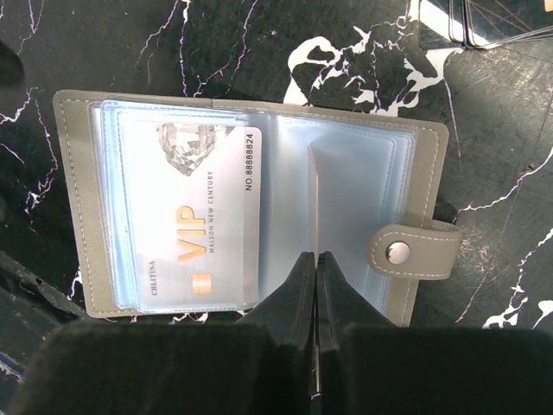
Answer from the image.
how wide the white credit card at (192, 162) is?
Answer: 2.1 inches
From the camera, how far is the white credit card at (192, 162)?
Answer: 6.1 inches
